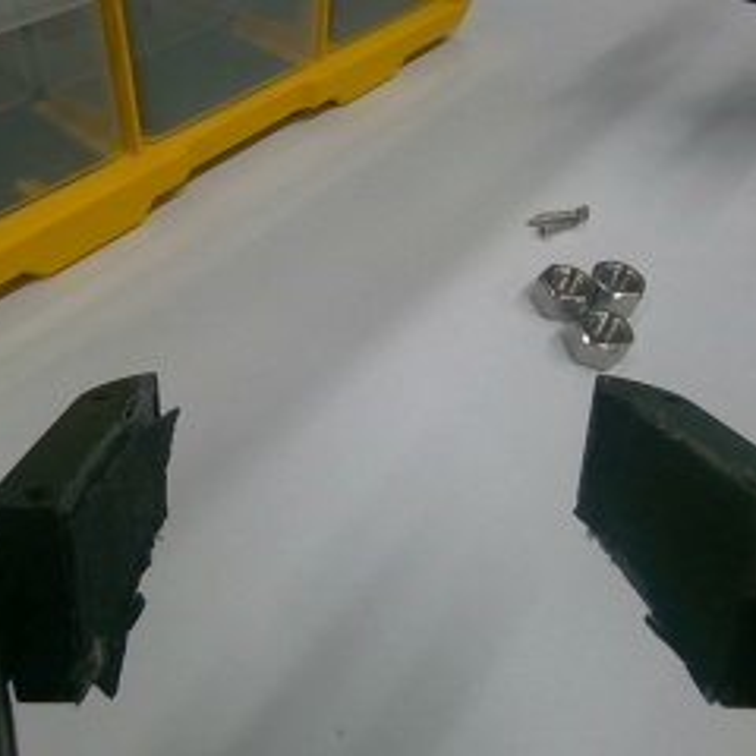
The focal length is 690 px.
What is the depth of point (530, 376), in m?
0.254
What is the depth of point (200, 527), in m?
0.208
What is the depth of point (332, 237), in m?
0.298
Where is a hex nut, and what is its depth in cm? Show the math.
Position in the image: (600, 335)
Edge pixels: (565, 341), (631, 341)
Size in pixels = 631 - 565 = 66 px
True size ≈ 2.3 cm
Depth = focal length × true size / size in pixels = 690 × 2.3 / 66 = 24.0 cm
